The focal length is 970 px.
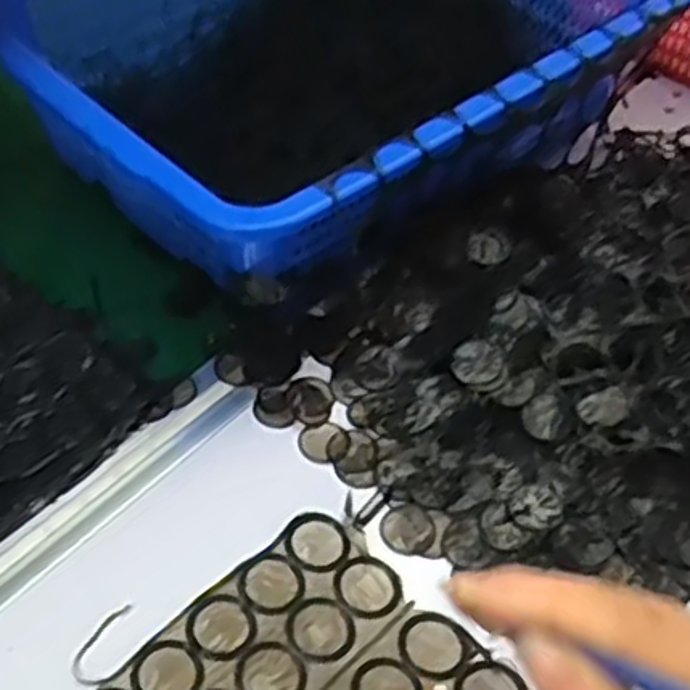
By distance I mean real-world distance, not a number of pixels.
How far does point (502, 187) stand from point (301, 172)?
5.21 inches

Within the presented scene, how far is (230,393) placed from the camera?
542mm

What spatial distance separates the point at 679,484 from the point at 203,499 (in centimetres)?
24.4

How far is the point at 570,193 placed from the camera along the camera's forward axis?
673 millimetres

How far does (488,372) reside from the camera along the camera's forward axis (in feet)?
1.746

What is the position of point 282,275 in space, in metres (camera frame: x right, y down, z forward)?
(-0.034, -0.037, 0.530)

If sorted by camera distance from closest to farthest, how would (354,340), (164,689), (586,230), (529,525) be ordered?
(164,689), (529,525), (354,340), (586,230)

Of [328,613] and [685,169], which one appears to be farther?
[685,169]

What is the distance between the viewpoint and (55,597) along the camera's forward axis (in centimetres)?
44.3

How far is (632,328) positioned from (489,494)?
0.396 ft

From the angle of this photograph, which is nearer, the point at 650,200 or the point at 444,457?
the point at 444,457

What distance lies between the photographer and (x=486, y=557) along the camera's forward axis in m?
0.486

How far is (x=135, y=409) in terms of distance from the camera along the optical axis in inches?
20.46

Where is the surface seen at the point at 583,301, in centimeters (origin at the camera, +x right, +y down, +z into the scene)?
(13.1, -2.4, 55.6)

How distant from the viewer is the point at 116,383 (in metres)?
0.537

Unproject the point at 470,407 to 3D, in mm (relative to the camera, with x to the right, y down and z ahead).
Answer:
(67, 34, 531)

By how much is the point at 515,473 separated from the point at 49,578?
24.0 cm

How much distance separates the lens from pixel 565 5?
27.42 inches

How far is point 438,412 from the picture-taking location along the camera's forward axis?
1.751 feet

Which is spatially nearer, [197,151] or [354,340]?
[354,340]

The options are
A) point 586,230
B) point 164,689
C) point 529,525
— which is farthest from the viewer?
point 586,230

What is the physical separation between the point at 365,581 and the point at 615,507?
0.134m
